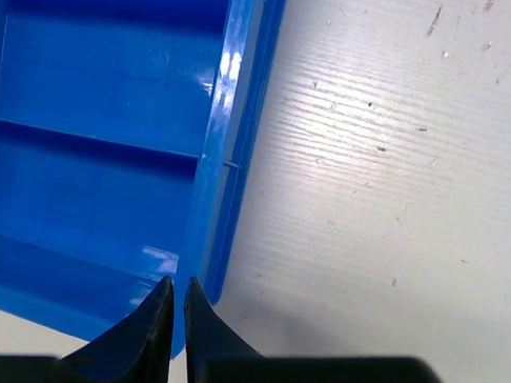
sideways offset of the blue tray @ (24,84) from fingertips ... 11.2 centimetres left
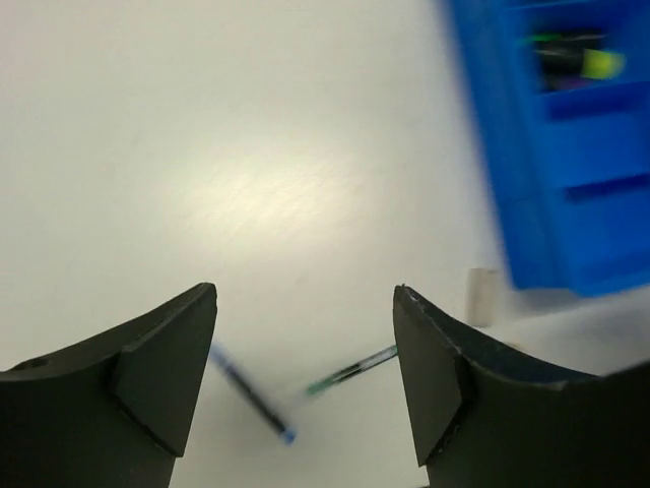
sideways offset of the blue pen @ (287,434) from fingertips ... 2.0 centimetres left
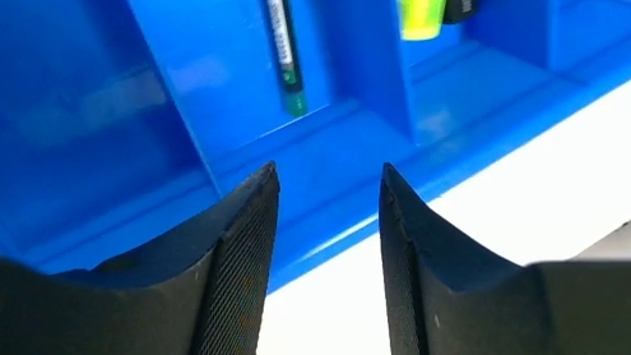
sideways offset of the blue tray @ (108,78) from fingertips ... 8.9 centimetres left
